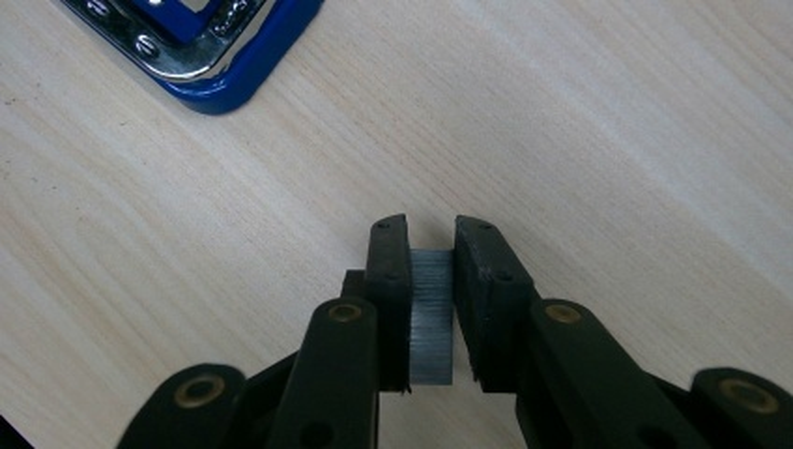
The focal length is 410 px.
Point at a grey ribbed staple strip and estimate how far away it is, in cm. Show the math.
Location: (431, 315)
Endpoints: (431, 251), (431, 384)
Span in pixels = 384 − 251 = 133 px
Real span ≈ 3.4 cm
Distance from the camera = focal length × real span ÷ span in pixels = 410 × 3.4 ÷ 133 = 10.5 cm
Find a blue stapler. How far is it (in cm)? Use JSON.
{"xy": [208, 45], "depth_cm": 10.6}
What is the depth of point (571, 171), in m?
0.12
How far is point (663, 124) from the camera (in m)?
0.11
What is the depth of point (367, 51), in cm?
11.8
